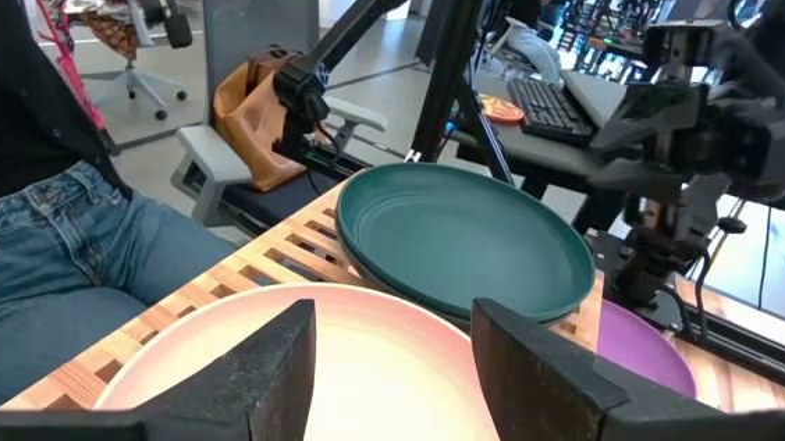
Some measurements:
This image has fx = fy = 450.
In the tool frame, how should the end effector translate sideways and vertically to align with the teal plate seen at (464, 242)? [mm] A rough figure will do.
right by 72mm, then down by 72mm
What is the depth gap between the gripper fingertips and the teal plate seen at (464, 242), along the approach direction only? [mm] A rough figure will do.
~231mm
